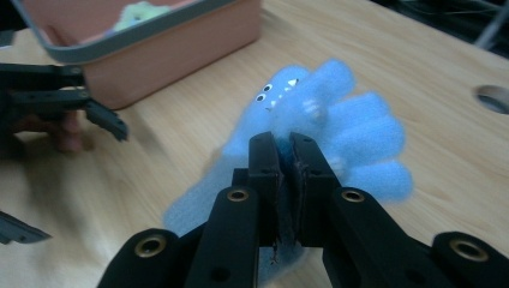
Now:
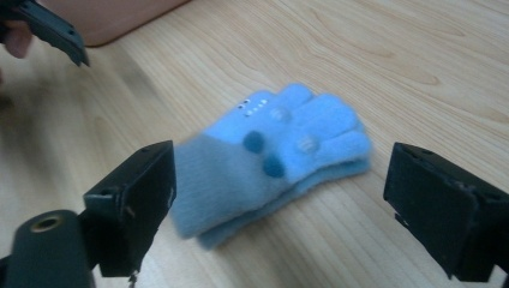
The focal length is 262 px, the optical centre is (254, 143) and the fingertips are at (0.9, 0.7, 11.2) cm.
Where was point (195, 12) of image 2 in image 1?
[201, 82]
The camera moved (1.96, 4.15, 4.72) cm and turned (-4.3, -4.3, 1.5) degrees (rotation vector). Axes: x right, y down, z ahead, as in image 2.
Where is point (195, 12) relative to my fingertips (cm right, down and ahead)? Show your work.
Match in image 1: (201, 82)
Lens distortion: small
Corrected for the turn = (201, 82) rotated by (4.3, 4.3, -1.5) degrees = (219, 63)
Disparity in y = 63 - 12 = 51 px
Pixels from centre = 63 - 143 = -80 px
Depth = (focal length * move down - pixels from centre * move ahead) / disparity = (262 * 4.15 - (-80) * 4.72) / 51 = (1087.3 - (-377.6)) / 51 = 1464.9 / 51 = 28.7 cm
Right of the camera = (x - centre x) * depth / focal length = (195 - 254) * 28.7 / 262 = -6.5 cm
Down from the camera = (y - centre y) * depth / focal length = (12 - 143) * 28.7 / 262 = -14.3 cm
From the fingertips = (right, down, depth) - fingertips = (-6.5, -14.3, 28.7) - (0.9, 0.7, 11.2) = (-7.4, -15.0, 17.5) cm
Between the fingers? no
